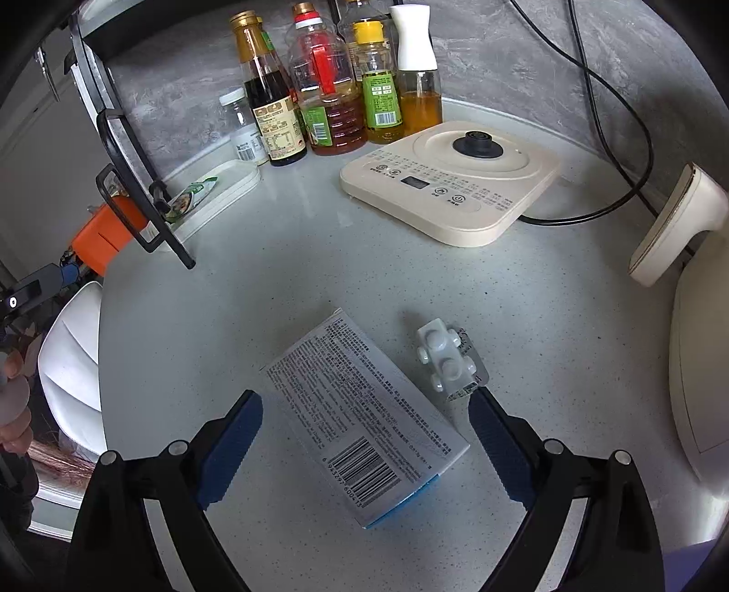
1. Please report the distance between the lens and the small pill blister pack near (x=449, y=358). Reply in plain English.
It's about 13.6 centimetres away.
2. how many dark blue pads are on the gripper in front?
there are two dark blue pads.
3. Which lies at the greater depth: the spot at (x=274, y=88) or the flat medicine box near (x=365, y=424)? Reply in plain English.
That's the spot at (x=274, y=88).
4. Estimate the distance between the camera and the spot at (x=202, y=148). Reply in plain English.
Approximately 34.2 centimetres.
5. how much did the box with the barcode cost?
can't tell the price from the photo
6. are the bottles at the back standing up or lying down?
standing upright
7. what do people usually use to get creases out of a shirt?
an iron
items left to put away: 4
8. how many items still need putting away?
4 items
